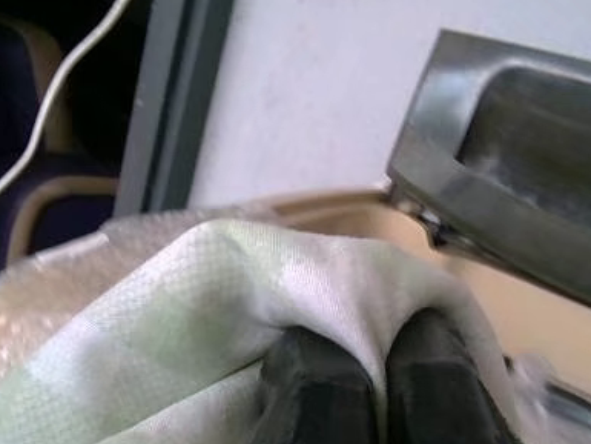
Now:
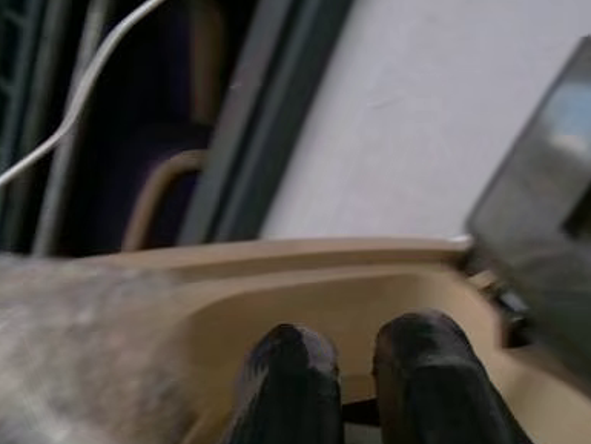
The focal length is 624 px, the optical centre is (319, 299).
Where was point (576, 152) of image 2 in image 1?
[453, 108]
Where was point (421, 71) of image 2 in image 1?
[299, 70]
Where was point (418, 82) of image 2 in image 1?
[298, 78]
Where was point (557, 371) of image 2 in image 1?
[470, 255]
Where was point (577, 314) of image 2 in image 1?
[477, 212]
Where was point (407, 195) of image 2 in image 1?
[307, 169]
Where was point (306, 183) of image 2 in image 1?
[213, 177]
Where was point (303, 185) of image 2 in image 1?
[211, 179]
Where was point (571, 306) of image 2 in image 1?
[471, 208]
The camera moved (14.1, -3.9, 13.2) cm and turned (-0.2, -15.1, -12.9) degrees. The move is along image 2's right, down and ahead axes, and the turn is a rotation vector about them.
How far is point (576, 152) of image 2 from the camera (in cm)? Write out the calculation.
In image 1: (453, 108)
Lens distortion: small
Without the rotation = (453, 108) rotated by (0.2, 15.1, 12.9) degrees = (685, 143)
Parallax in x = 685 − 576 = 109 px
Pixels from centre = 685 − 319 = 366 px
Depth = (focal length × move right − pixels from centre × move ahead) ÷ parallax = (624 × 14.1 − 366 × 13.2) ÷ 109 = (8798.4 − 4831.2) ÷ 109 = 3967.2 ÷ 109 = 36.4 cm
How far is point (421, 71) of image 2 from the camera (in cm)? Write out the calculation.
In image 1: (299, 70)
Lens distortion: small
Without the rotation = (299, 70) rotated by (0.2, 15.1, 12.9) degrees = (520, 79)
Parallax in x = 520 − 421 = 99 px
Pixels from centre = 520 − 319 = 201 px
Depth = (focal length × move right − pixels from centre × move ahead) ÷ parallax = (624 × 14.1 − 201 × 13.2) ÷ 99 = (8798.4 − 2653.2) ÷ 99 = 6145.2 ÷ 99 = 62.1 cm
